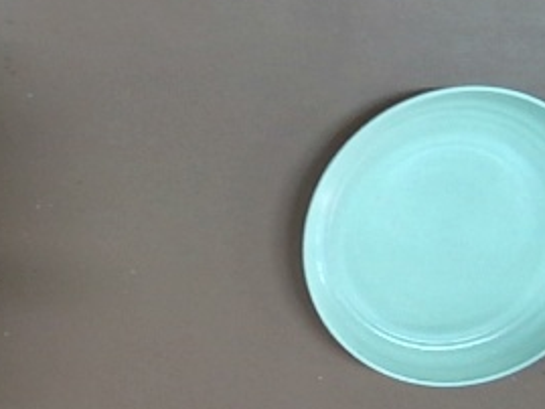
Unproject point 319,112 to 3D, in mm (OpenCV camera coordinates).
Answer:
(28, -59, 518)

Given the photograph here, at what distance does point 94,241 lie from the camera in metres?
0.52

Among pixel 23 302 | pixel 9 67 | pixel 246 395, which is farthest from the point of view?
pixel 246 395

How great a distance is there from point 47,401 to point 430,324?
10.62 inches

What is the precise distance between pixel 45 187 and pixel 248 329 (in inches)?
6.63

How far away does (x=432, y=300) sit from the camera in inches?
21.53

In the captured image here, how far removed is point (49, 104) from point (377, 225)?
0.745ft

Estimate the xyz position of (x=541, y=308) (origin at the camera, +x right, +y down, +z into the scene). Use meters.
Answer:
(0.176, 0.070, 0.554)

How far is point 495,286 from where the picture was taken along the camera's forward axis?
0.55 m

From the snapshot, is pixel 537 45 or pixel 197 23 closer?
pixel 197 23

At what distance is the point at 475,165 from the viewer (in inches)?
20.90

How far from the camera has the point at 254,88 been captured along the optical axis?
50.9 cm

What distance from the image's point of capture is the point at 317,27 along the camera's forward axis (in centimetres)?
50.7

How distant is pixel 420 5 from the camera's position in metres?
0.51

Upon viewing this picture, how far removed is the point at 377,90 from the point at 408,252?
0.354 ft

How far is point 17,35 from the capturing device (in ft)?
1.58

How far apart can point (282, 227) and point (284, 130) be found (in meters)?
0.07

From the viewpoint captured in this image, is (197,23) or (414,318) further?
(414,318)

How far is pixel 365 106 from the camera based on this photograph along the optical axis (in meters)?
0.52

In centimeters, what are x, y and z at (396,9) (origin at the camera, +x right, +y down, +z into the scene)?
(7.4, -12.1, 51.1)

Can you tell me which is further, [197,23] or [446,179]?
[446,179]

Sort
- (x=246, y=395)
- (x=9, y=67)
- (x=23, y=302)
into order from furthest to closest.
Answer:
1. (x=246, y=395)
2. (x=23, y=302)
3. (x=9, y=67)
